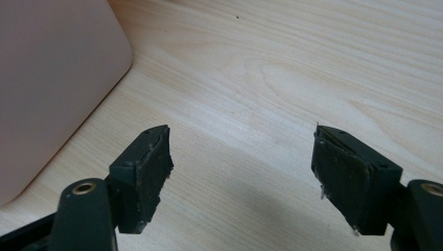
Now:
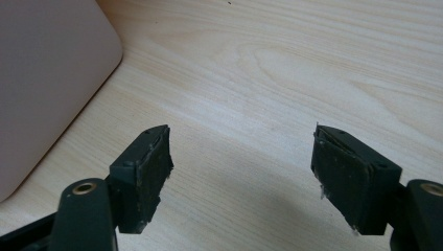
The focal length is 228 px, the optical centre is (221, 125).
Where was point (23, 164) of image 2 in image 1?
[32, 166]
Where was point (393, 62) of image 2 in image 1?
[387, 85]
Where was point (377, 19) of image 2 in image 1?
[374, 43]
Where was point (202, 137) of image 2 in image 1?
[209, 147]
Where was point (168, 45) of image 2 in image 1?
[177, 54]
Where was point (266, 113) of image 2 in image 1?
[271, 127]
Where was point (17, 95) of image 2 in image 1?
[34, 99]
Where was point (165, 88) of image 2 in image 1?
[174, 97]
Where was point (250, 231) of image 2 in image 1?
[253, 238]
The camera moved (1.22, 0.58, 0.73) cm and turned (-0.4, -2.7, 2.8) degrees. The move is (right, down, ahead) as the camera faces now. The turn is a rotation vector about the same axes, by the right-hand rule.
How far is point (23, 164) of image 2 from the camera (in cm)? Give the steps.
Match in image 1: (32, 166)
Lens distortion: small
Corrected for the turn = (32, 166) rotated by (0.4, 2.7, -2.8) degrees = (52, 171)
Disparity in x = 52 - 23 = 29 px
Pixels from centre = 52 - 221 = -169 px
Depth = (focal length * move right - pixels from centre * move ahead) / disparity = (228 * 1.22 - (-169) * 0.73) / 29 = (278.16 - (-123.37)) / 29 = 401.53 / 29 = 13.8 cm
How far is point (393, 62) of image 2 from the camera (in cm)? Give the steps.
Match in image 1: (387, 85)
Lens distortion: small
Corrected for the turn = (387, 85) rotated by (0.4, 2.7, -2.8) degrees = (402, 73)
Disparity in y = 73 - 62 = 11 px
Pixels from centre = 73 - 125 = -52 px
Depth = (focal length * move down - pixels from centre * move ahead) / disparity = (228 * 0.58 - (-52) * 0.73) / 11 = (132.24 - (-37.96)) / 11 = 170.2 / 11 = 15.5 cm
